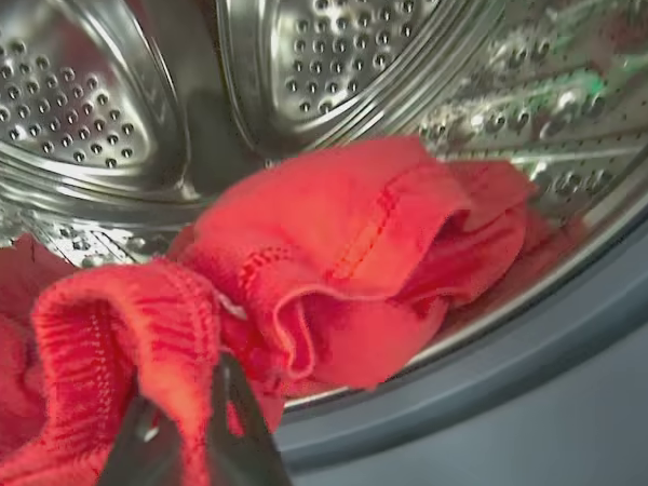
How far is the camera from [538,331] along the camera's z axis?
19.9 centimetres

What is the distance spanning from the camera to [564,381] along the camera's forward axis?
0.606 feet

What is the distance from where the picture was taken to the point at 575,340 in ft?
0.626

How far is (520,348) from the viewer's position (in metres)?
0.200

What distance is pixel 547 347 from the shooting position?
7.69 inches

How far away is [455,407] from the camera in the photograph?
0.650ft

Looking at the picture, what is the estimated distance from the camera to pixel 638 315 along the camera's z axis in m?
0.182

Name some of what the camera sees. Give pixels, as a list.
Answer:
- perforated steel drum (8,93)

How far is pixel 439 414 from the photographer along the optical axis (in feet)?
0.651
